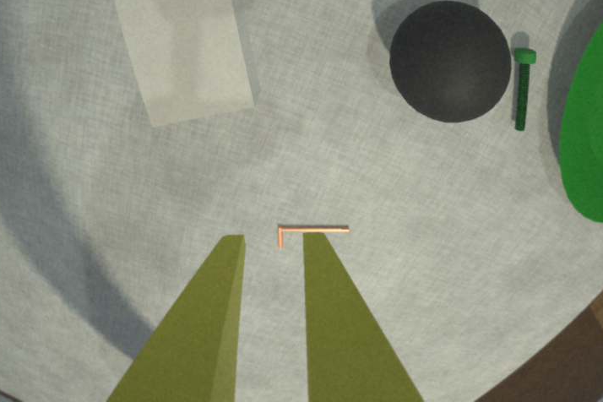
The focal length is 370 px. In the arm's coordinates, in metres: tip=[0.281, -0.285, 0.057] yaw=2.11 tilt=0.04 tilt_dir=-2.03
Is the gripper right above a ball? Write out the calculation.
Ball: at (450, 62)
Spot straight below the gripper: (287, 103)
Gap right in the picture ~ 0.076 m
Gap up in the picture ~ 0.042 m
Picture right, in the arm's axes = (cos(yaw), sin(yaw)) = (cos(2.11), sin(2.11)) = (-0.513, 0.858)
Picture up, in the arm's axes = (-sin(yaw), cos(yaw)) = (-0.858, -0.513)
Move = gap right * picture right + gap up * picture up = 0.076 * (-0.513, 0.858) + 0.042 * (-0.858, -0.513) = (-0.075, 0.044) m
Goal = tip + move = (0.281, -0.285) + (-0.075, 0.044) = (0.206, -0.241) m
Distance to move = sqrt((-0.075)**2 + 0.044**2) = 0.087 m
Lined up (within 0.02 m)? 0.087 >= 0.02, so no
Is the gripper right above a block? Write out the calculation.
Block: at (189, 55)
Spot straight below the gripper: (287, 103)
Gap right in the picture ~ -0.049 m
Gap up in the picture ~ 0.042 m
Picture right, in the arm's axes = (cos(yaw), sin(yaw)) = (cos(2.11), sin(2.11)) = (-0.513, 0.858)
Picture up, in the arm's axes = (-sin(yaw), cos(yaw)) = (-0.858, -0.513)
Move = gap right * picture right + gap up * picture up = -0.049 * (-0.513, 0.858) + 0.042 * (-0.858, -0.513) = (-0.011, -0.064) m
Goal = tip + move = (0.281, -0.285) + (-0.011, -0.064) = (0.270, -0.349) m
Distance to move = sqrt((-0.011)**2 + (-0.064)**2) = 0.065 m
Lined up (within 0.02 m)? 0.065 >= 0.02, so no
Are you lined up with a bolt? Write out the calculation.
Bolt: at (524, 61)
Spot straight below the gripper: (287, 103)
Gap right in the picture ~ 0.149 m
Gap up in the picture ~ 0.037 m
Picture right, in the arm's axes = (cos(yaw), sin(yaw)) = (cos(2.11), sin(2.11)) = (-0.513, 0.858)
Picture up, in the arm's axes = (-sin(yaw), cos(yaw)) = (-0.858, -0.513)
Move = gap right * picture right + gap up * picture up = 0.149 * (-0.513, 0.858) + 0.037 * (-0.858, -0.513) = (-0.108, 0.109) m
Goal = tip + move = (0.281, -0.285) + (-0.108, 0.109) = (0.173, -0.176) m
Distance to move = sqrt((-0.108)**2 + 0.109**2) = 0.153 m
Lined up (within 0.02 m)? 0.153 >= 0.02, so no
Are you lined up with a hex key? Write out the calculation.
Hex key: at (305, 229)
Spot straight below the gripper: (287, 103)
Gap right in the picture ~ 0.008 m
Gap up in the picture ~ -0.098 m
Picture right, in the arm's axes = (cos(yaw), sin(yaw)) = (cos(2.11), sin(2.11)) = (-0.513, 0.858)
Picture up, in the arm's axes = (-sin(yaw), cos(yaw)) = (-0.858, -0.513)
Move = gap right * picture right + gap up * picture up = 0.008 * (-0.513, 0.858) + (-0.098) * (-0.858, -0.513) = (0.080, 0.057) m
Goal = tip + move = (0.281, -0.285) + (0.080, 0.057) = (0.361, -0.228) m
Distance to move = sqrt(0.080**2 + 0.057**2) = 0.098 m
Lined up (within 0.02 m)? 0.098 >= 0.02, so no
